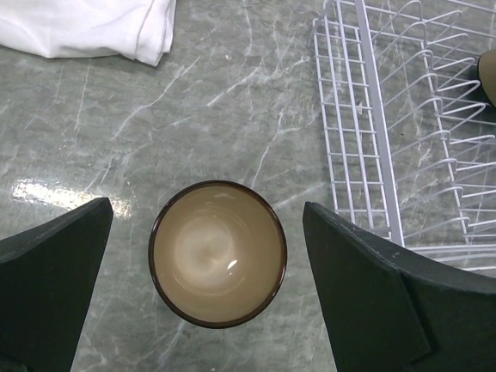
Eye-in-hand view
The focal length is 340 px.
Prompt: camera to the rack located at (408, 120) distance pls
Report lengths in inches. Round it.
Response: about 17 inches

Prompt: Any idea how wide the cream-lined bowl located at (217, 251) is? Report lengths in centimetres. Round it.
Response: about 11 centimetres

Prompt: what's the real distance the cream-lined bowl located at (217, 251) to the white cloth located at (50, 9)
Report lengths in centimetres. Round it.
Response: about 27 centimetres

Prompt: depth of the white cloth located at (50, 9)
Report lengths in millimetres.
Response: about 305 millimetres

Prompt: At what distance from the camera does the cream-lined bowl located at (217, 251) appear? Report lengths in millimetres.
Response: about 317 millimetres

